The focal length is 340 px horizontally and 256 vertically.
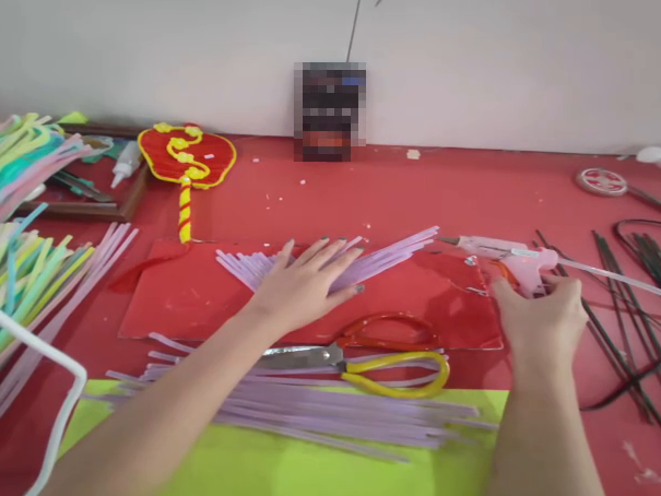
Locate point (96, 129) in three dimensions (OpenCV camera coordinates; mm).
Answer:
(-372, -249, 506)

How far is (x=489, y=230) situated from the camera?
48.7 cm

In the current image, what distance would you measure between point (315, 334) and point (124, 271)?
9.39 inches

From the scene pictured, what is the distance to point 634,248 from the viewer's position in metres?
0.500

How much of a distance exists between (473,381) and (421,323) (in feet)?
0.280

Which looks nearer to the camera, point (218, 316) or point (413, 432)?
point (413, 432)

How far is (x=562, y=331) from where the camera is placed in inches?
12.43

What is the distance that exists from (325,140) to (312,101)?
0.293 ft

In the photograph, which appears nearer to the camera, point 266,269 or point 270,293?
point 270,293

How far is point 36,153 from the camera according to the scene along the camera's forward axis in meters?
0.390

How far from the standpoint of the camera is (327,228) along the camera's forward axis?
1.473 feet

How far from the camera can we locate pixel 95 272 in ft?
1.228

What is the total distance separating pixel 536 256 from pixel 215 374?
35.9 centimetres

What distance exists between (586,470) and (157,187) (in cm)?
57.7

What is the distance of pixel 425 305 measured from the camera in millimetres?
393

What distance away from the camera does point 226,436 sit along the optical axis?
11.96 inches

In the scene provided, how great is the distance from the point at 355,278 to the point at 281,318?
0.367 ft

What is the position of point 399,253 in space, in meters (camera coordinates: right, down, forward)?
(0.081, 0.008, 0.423)

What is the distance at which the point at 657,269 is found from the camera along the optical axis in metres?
0.484

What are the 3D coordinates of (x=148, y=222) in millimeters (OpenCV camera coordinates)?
(-238, -45, 428)
